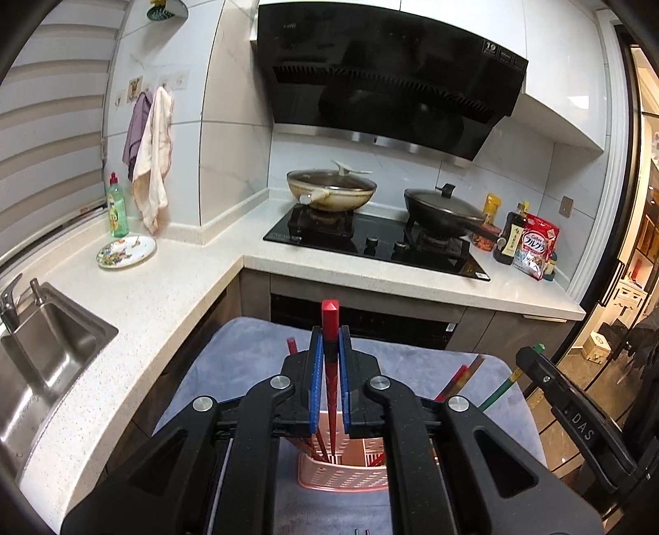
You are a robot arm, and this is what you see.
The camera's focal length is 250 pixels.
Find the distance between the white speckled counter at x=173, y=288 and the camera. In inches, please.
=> About 19.1 in from the camera.
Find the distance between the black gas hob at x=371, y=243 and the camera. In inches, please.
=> About 30.5 in from the camera.
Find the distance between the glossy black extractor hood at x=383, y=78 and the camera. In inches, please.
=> About 26.8 in from the camera.
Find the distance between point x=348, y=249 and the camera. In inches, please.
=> About 30.5 in from the camera.
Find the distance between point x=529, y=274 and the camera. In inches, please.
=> About 33.1 in from the camera.
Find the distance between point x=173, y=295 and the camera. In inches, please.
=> About 18.4 in from the camera.
